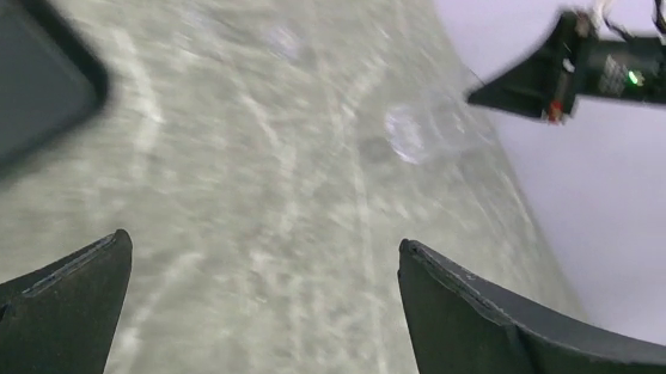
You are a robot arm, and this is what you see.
| fingertips to the tray at pixel x=0, y=78 along approach axis (cm) | 21 |
| TCP lateral offset to the tray at pixel x=0, y=78 (cm) | left: 21 |
